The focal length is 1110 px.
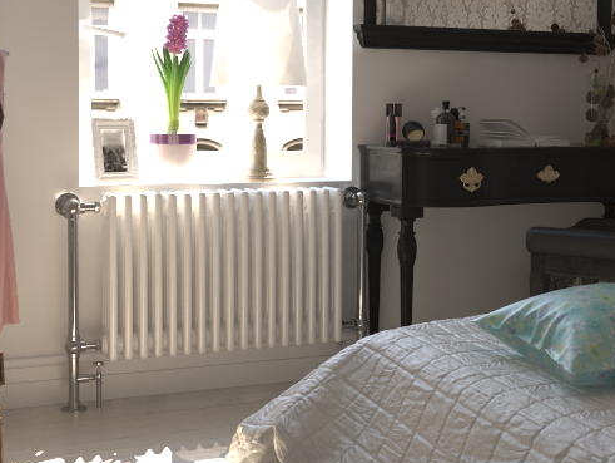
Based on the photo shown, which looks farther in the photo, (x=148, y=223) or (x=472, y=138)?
(x=472, y=138)

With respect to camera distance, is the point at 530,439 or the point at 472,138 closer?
the point at 530,439

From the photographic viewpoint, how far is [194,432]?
330 cm

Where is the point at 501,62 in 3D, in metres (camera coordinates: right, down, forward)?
(0.73, -0.63, 4.08)

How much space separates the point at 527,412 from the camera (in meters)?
1.68

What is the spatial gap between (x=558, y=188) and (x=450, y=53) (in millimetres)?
647

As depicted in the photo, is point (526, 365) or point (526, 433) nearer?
point (526, 433)

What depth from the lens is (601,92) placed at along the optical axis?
3.94 metres

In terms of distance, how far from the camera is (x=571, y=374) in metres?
1.70

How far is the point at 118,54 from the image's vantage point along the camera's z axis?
3819 millimetres

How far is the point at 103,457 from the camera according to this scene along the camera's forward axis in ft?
10.1

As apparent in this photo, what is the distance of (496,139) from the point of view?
151 inches

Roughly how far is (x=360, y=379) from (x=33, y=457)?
1.27 metres

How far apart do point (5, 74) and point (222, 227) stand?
0.84m

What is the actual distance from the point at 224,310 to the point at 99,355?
43cm

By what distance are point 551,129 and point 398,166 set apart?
0.88 m

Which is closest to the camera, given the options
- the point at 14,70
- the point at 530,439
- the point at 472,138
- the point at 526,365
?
the point at 530,439

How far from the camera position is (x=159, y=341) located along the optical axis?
3547 millimetres

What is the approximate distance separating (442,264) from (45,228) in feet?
4.72

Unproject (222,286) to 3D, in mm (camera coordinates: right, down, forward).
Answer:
(-281, 180, 3686)

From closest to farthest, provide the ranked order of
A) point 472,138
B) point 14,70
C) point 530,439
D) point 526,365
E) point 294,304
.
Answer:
1. point 530,439
2. point 526,365
3. point 14,70
4. point 294,304
5. point 472,138

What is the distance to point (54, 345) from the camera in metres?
3.59

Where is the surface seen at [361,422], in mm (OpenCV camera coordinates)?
(102, 355, 2091)
